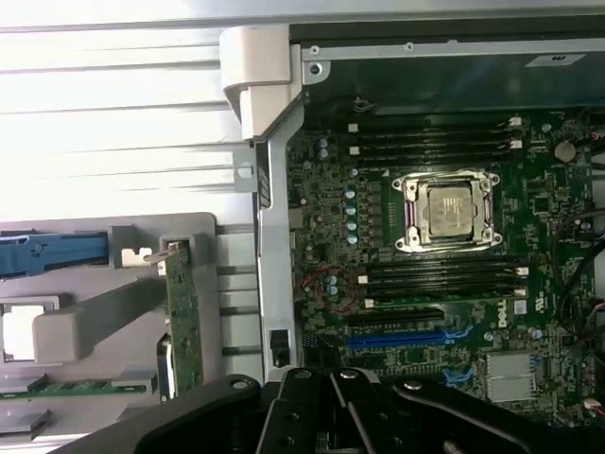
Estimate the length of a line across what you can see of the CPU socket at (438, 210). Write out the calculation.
True span: about 8.2 cm
Edges: (404, 212), (492, 209)
Span in pixels = sqrt((492 - 404)^2 + (212 - 209)^2) = 88 px
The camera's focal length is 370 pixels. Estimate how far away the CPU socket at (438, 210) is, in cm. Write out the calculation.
Distance from the camera = focal length * true span / span in pixels = 370 * 8.2 / 88 = 34.5 cm
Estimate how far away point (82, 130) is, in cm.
35.7
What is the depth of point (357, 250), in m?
0.346
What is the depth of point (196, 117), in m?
0.358
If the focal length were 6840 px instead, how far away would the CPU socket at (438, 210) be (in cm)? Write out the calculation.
Distance from the camera = focal length * true span / span in pixels = 6840 * 8.2 / 88 = 637.4 cm
